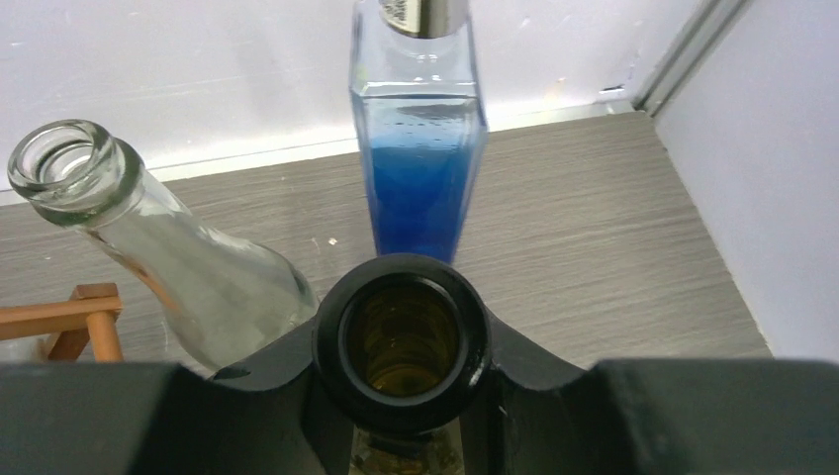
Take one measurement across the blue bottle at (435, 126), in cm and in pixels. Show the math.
Physical size ≈ 5.7 cm
Edges: (358, 138), (485, 119)
Apparent size = √((485 − 358)² + (138 − 119)²) = 128 px
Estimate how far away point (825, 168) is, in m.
0.35
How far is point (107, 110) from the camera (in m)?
0.40
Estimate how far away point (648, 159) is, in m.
0.49
